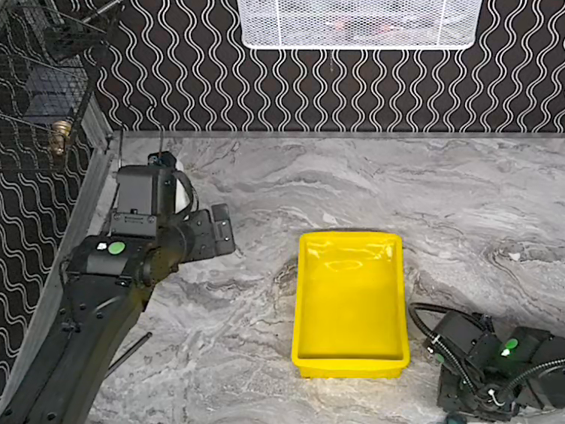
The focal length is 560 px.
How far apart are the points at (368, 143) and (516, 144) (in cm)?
32.3
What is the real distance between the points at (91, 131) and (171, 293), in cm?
46.4
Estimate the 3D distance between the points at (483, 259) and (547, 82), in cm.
41.1
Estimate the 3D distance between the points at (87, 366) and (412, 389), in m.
0.547
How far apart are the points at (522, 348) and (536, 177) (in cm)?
60.1
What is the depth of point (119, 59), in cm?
112.5
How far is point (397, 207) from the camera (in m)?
1.107
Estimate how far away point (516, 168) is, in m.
1.176
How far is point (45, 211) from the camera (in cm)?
105.0
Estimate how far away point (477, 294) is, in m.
0.992
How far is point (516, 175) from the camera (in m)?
1.173
